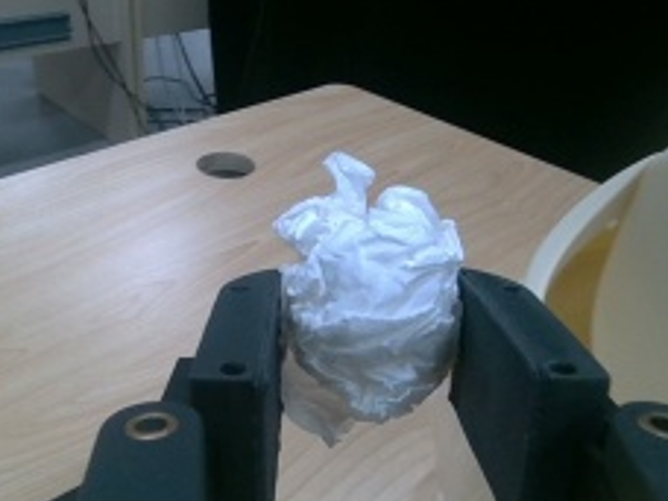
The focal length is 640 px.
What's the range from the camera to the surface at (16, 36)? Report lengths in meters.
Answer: About 1.43 m.
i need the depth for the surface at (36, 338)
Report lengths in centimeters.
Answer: About 34 cm.
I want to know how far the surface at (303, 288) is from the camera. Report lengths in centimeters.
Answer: About 10 cm.
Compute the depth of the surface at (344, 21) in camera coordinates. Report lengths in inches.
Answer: About 56 in.
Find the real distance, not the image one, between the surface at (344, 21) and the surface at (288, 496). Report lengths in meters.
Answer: About 1.30 m.
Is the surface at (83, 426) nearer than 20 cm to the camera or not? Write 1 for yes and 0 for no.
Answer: 0
